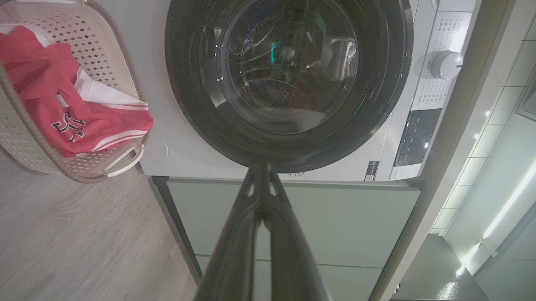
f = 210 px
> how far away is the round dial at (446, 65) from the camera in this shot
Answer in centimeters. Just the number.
41.2
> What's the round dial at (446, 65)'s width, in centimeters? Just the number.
6.1
